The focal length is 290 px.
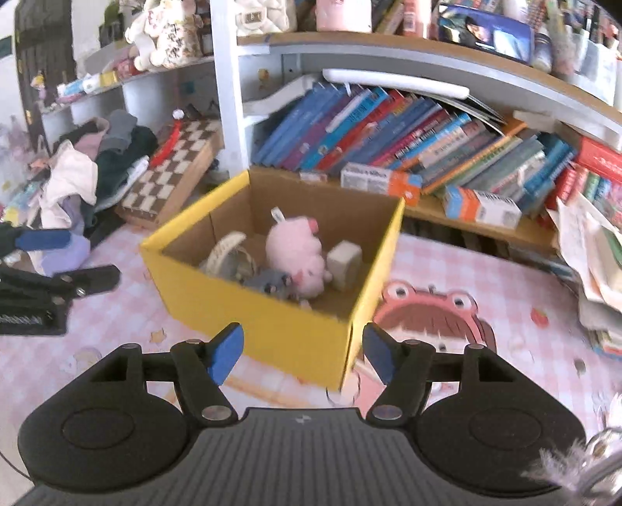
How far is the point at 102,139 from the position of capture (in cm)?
52.0

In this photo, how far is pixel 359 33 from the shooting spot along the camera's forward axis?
330 mm

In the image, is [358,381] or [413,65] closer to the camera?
[358,381]

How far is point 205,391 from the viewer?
0.061 m

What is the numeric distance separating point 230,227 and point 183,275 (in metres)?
0.176

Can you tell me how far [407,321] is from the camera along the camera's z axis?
0.343 meters

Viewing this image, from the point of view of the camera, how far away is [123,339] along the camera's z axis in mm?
324

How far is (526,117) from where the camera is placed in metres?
0.386

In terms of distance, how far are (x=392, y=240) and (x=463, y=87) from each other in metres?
0.257

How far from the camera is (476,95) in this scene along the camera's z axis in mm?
478

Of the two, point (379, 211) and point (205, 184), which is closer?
point (379, 211)

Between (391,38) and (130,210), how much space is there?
0.555 meters

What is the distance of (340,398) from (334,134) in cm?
45.8

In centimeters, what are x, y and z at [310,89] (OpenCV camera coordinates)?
(1.9, -32.3, 48.8)

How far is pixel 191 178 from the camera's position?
533mm

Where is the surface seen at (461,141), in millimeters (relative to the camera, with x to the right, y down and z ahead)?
(289, -212, 433)

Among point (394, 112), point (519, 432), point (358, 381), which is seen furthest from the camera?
point (394, 112)

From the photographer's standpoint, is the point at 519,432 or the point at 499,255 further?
the point at 499,255

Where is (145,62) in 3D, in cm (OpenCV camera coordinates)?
(-30.2, -38.3, 41.1)

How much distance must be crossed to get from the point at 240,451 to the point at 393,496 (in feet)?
0.092

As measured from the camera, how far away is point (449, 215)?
0.455 metres

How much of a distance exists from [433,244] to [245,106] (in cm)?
43.0

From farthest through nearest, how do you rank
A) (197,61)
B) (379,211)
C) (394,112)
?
(197,61) > (394,112) > (379,211)
